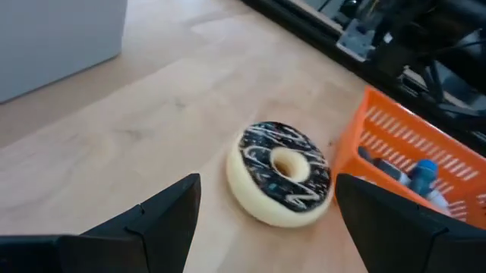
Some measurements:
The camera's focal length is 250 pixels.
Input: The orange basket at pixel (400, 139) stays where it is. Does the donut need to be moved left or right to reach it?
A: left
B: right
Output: B
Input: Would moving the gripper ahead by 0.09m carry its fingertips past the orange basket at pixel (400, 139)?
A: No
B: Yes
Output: A
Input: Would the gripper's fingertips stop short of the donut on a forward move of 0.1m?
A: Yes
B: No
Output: B
